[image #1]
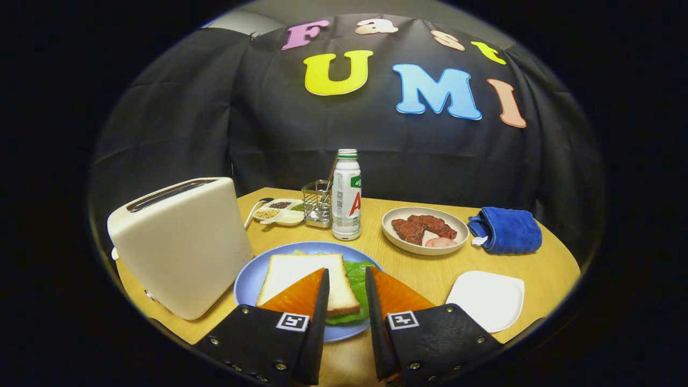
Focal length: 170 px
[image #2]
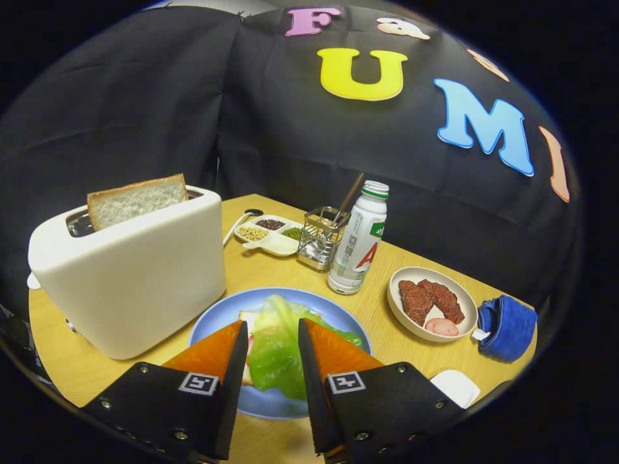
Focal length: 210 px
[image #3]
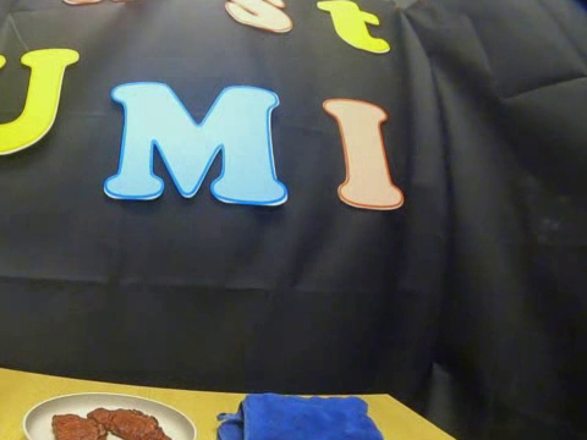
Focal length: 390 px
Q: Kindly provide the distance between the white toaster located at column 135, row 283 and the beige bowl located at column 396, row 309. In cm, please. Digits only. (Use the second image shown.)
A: 33.8
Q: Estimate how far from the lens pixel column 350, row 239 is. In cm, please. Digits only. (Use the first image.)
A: 36.1
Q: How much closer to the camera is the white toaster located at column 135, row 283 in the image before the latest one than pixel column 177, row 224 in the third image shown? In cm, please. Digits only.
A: 58.2
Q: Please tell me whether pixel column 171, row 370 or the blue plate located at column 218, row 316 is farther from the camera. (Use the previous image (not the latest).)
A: blue plate located at column 218, row 316
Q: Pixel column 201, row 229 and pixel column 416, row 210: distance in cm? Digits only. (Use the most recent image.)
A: 50.0
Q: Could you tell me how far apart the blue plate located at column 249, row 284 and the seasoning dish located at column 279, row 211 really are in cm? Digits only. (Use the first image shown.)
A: 29.2
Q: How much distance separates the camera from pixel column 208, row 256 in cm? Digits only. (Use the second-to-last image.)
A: 21.4
